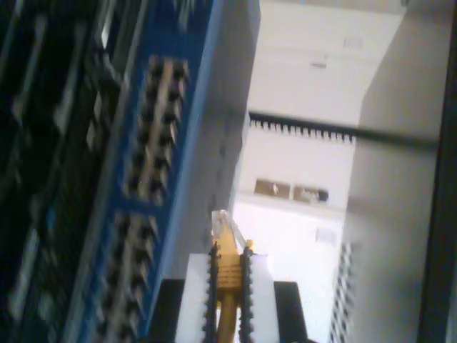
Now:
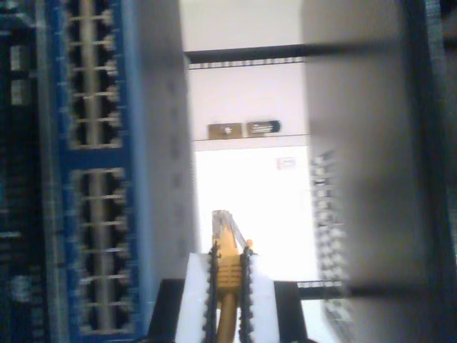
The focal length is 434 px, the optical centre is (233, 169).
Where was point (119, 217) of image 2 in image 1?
[146, 260]
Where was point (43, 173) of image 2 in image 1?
[94, 205]
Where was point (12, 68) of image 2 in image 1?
[94, 112]
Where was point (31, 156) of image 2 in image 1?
[87, 189]
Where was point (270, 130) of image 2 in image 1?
[317, 198]
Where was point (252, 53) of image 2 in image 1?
[311, 124]
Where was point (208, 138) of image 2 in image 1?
[255, 191]
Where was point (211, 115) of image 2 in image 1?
[262, 171]
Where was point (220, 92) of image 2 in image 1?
[276, 150]
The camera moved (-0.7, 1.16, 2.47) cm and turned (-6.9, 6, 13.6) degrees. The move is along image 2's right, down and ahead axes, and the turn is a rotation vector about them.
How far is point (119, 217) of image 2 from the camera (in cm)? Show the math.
Match in image 1: (146, 260)
Lens distortion: small
Without the rotation = (146, 260) rotated by (6.9, -6, -13.6) degrees = (118, 232)
Shift in y = 232 − 217 = 15 px
Pixels from centre = 232 − 169 = 63 px
Depth = (focal length × move down − pixels from centre × move ahead) / shift = (434 × 1.16 − 63 × 2.47) / 15 = (503.44 − 155.61) / 15 = 347.83 / 15 = 23.2 cm
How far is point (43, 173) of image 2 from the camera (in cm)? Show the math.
Match in image 1: (94, 205)
Lens distortion: small
Without the rotation = (94, 205) rotated by (6.9, -6, -13.6) degrees = (50, 192)
Shift in y = 192 − 173 = 19 px
Pixels from centre = 192 − 169 = 23 px
Depth = (focal length × move down − pixels from centre × move ahead) / shift = (434 × 1.16 − 23 × 2.47) / 19 = (503.44 − 56.81) / 19 = 446.63 / 19 = 23.5 cm
